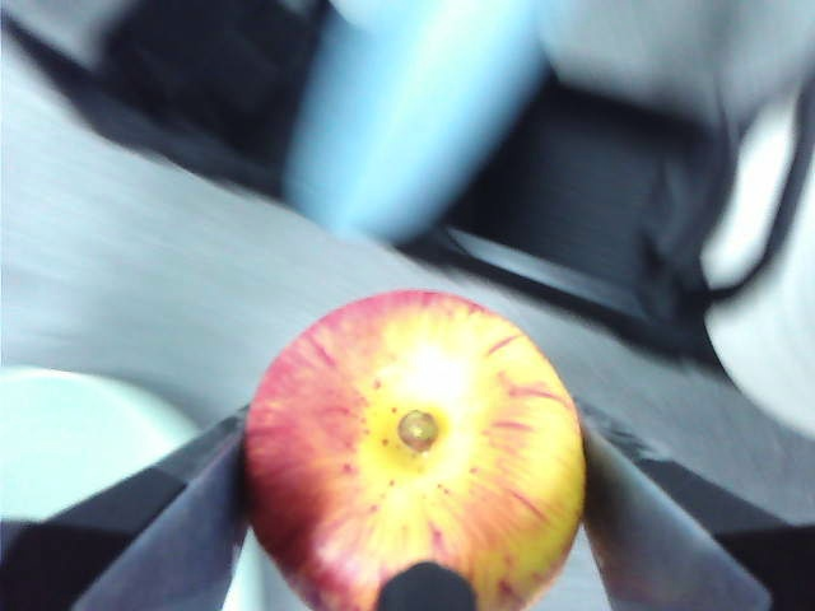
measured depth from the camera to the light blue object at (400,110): 151 mm
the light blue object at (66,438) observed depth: 242 mm
